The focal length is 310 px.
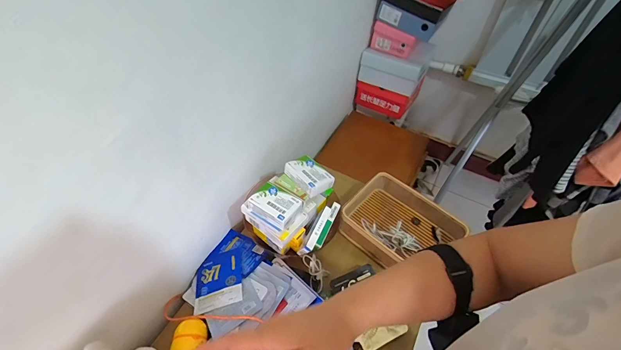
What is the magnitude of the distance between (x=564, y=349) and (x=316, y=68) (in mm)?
1094

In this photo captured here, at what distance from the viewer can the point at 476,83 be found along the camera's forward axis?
1377 mm

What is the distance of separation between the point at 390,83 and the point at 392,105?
0.09m

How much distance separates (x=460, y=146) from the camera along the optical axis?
166.8 centimetres

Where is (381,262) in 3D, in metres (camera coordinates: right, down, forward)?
(0.180, 0.222, 0.781)

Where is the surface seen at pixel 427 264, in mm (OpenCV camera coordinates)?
(133, 101, 351)

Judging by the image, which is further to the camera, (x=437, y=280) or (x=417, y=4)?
(x=417, y=4)

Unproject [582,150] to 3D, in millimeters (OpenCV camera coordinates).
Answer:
(568, -52, 645)

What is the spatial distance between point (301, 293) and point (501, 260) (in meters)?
0.43

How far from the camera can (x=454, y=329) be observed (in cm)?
33.9

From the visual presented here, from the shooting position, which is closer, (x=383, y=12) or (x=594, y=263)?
(x=594, y=263)

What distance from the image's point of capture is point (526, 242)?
1.075ft

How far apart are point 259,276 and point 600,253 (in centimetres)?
61.5

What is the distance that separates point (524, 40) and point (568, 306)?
1.28 m

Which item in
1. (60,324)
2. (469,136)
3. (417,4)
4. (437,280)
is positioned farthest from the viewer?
(469,136)

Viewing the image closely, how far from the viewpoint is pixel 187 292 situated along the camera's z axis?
742mm

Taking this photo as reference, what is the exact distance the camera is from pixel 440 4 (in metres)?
1.07

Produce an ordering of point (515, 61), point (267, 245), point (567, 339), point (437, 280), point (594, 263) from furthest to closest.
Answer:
1. point (515, 61)
2. point (267, 245)
3. point (437, 280)
4. point (594, 263)
5. point (567, 339)

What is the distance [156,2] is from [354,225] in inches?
30.33

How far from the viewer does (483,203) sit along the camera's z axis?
158.4 centimetres

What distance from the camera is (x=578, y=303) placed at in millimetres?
215

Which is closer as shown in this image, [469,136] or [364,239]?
[364,239]

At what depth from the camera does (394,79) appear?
4.029ft
